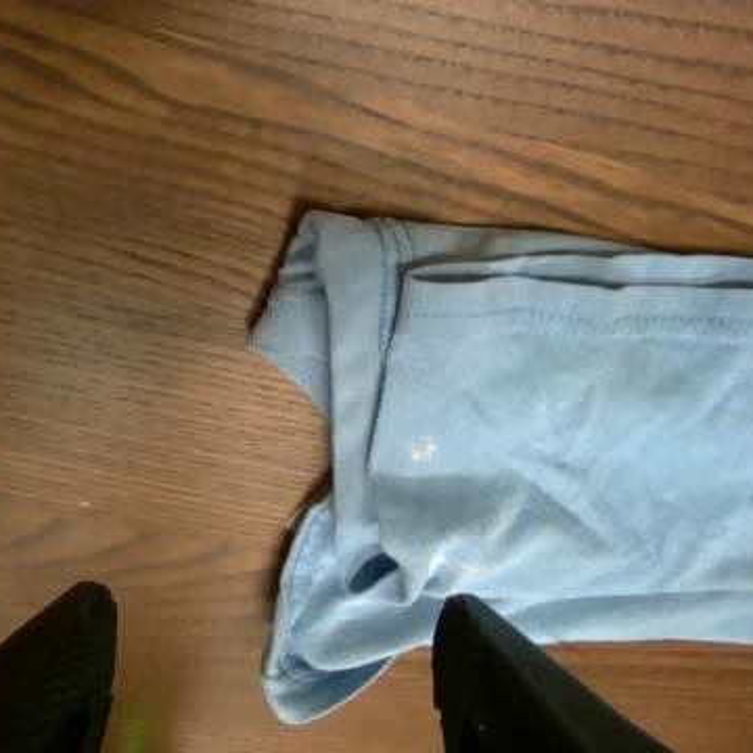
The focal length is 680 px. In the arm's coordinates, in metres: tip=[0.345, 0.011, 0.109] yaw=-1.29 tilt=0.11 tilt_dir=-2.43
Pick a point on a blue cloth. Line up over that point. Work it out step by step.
Blue cloth: at (639, 425)
Going straight down, the gripper lands at: (260, 281)
Offset right in the image ~ 0.122 m
Offset up in the image ~ -0.048 m
Image right, in the arm's axes = (cos(yaw), sin(yaw)) = (cos(-1.29), sin(-1.29)) = (0.277, -0.961)
Image up, in the arm's axes = (-sin(yaw), cos(yaw)) = (0.961, 0.277)
Move = offset right * image right + offset up * image up = 0.122 * (0.277, -0.961) + (-0.048) * (0.961, 0.277) = (-0.012, -0.131) m
Goal = tip + move = (0.345, 0.011) + (-0.012, -0.131) = (0.333, -0.120) m
Length of the move = sqrt((-0.012)**2 + (-0.131)**2) = 0.132 m
Lined up before moving (within 0.02 m)? 0.132 >= 0.02, so no
